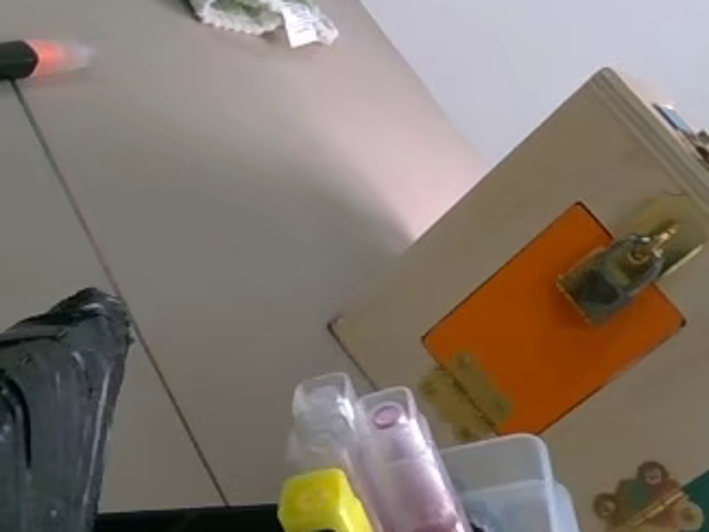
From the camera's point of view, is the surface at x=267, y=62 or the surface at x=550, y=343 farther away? The surface at x=267, y=62 is further.
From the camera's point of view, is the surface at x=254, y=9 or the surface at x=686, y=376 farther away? The surface at x=254, y=9 is further.
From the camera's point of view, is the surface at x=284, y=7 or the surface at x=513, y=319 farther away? The surface at x=284, y=7 is further.
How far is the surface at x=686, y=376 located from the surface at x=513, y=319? ~2.1in
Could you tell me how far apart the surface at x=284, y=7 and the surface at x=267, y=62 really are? 1.1in
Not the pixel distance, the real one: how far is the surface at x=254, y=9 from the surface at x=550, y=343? Approximately 10.3in.
